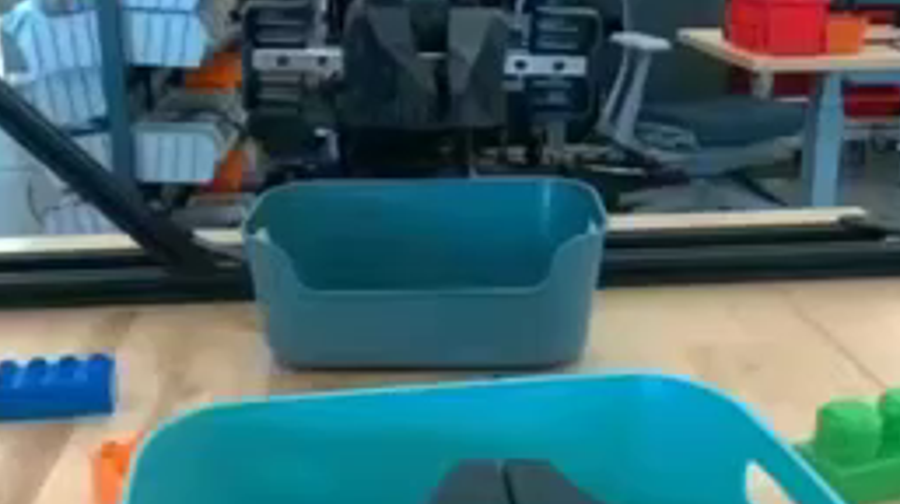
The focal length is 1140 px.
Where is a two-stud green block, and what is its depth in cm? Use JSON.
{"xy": [877, 449], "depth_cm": 46.9}
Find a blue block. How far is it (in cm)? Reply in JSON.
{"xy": [43, 390], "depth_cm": 58.2}
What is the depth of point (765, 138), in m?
3.778
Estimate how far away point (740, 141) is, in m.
3.810
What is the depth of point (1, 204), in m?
3.218
